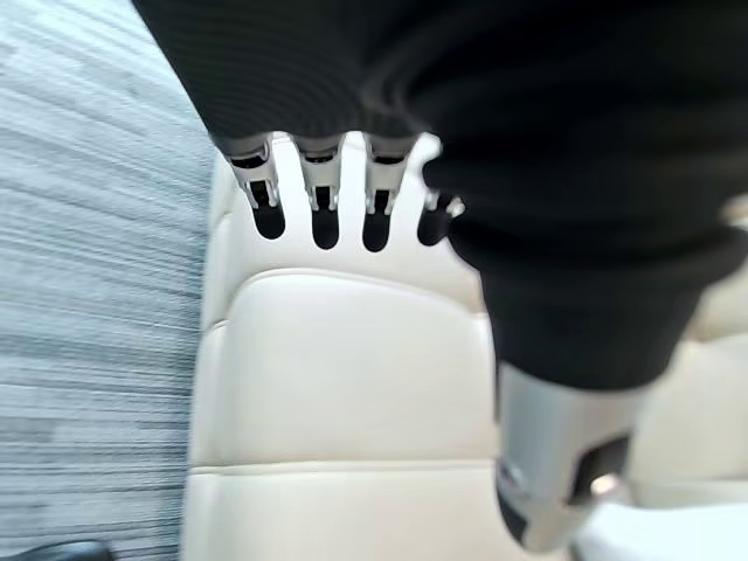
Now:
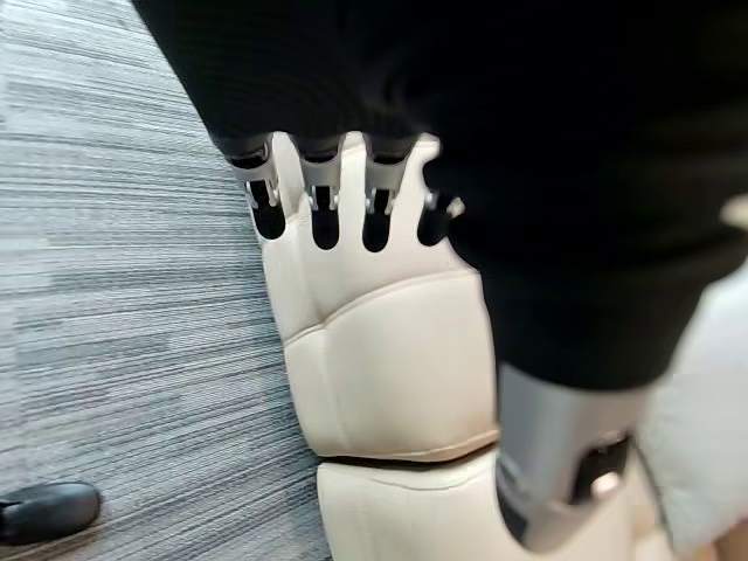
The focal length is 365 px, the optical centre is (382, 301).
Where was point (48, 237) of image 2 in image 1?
out of view
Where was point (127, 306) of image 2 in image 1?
out of view
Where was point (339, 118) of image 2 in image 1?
on the gripper
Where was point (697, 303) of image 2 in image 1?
on the gripper
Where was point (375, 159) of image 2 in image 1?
on the gripper
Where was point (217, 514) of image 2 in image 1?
out of view
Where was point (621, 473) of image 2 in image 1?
on the gripper
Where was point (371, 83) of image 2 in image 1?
on the gripper
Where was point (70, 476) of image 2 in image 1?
out of view
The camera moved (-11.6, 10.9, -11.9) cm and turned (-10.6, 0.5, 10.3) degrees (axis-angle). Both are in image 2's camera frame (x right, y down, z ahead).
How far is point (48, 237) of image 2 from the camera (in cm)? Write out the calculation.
Same point in image 1: out of view, so can't triangulate
Estimated depth ≈ 55.7 cm
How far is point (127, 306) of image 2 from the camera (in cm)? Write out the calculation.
Same point in image 1: out of view, so can't triangulate
Estimated depth ≈ 58.6 cm
